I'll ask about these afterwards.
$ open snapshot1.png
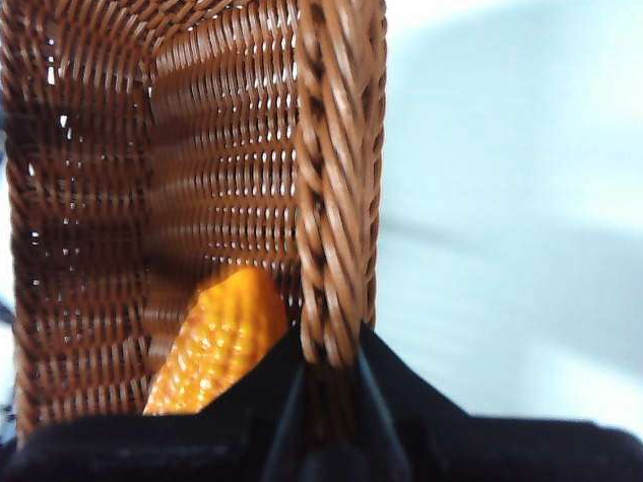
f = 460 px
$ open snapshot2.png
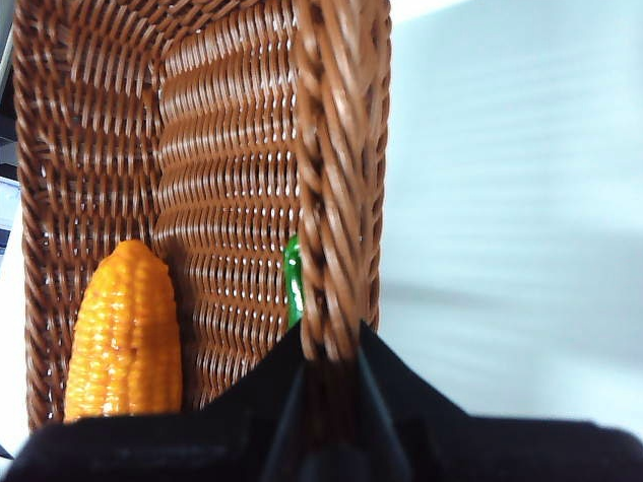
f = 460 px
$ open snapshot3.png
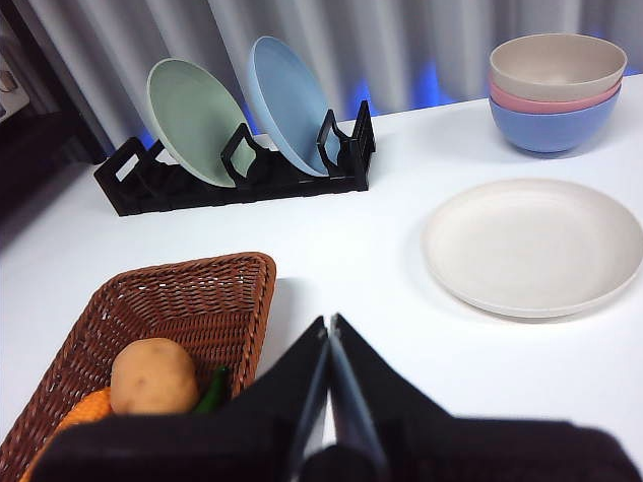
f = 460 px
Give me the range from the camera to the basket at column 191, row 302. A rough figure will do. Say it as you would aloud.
Four hundred eighty-two millimetres.
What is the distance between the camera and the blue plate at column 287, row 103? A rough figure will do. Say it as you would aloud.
Six hundred thirty-eight millimetres.
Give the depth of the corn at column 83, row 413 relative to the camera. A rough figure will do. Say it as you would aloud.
Three hundred sixty-eight millimetres.
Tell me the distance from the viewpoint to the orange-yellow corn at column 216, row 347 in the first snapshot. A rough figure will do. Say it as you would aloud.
One hundred sixty-five millimetres.
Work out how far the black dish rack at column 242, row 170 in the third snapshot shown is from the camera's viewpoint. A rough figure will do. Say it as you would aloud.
Seven hundred millimetres.
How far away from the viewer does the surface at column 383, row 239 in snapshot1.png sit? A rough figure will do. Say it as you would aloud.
Three hundred twenty-two millimetres.
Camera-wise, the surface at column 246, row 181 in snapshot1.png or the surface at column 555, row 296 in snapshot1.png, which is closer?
The surface at column 246, row 181 in snapshot1.png.
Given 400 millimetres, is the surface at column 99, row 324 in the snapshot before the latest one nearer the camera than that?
Yes.
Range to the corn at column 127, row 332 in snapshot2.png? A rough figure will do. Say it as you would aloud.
Two hundred three millimetres.
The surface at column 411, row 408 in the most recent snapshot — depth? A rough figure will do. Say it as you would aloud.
Eighty-one millimetres.
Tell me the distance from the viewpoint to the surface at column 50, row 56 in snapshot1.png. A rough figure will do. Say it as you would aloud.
Two hundred twenty-one millimetres.
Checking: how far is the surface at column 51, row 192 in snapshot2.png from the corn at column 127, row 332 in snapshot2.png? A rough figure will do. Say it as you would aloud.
Eighty-one millimetres.
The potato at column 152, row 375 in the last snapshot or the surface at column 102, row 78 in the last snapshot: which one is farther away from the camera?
The surface at column 102, row 78 in the last snapshot.
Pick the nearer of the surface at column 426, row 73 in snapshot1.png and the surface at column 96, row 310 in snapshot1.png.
The surface at column 96, row 310 in snapshot1.png.
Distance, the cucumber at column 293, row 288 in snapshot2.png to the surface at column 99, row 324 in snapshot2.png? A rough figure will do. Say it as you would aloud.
Ninety-six millimetres.
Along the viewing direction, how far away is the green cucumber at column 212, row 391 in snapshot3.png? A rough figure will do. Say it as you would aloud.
Three hundred eighty-three millimetres.
